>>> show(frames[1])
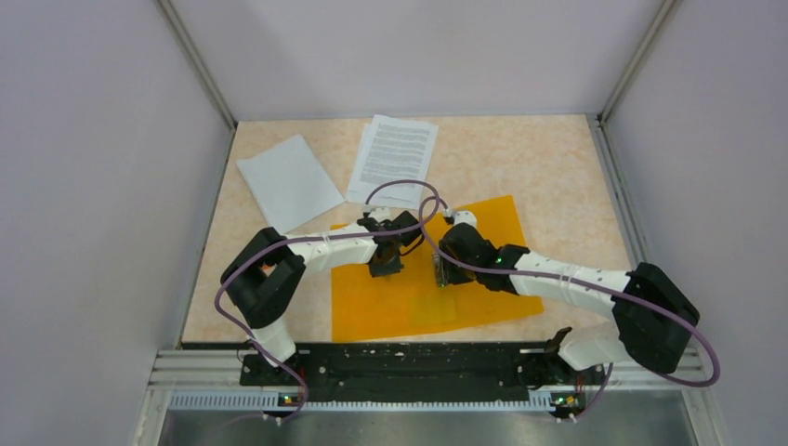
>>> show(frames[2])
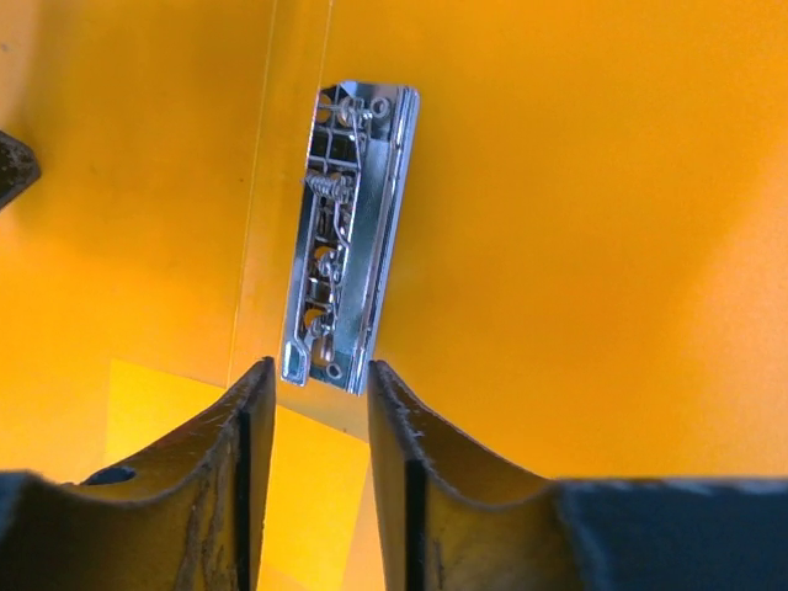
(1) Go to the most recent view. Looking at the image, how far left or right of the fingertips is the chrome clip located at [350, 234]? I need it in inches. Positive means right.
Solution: 0.3
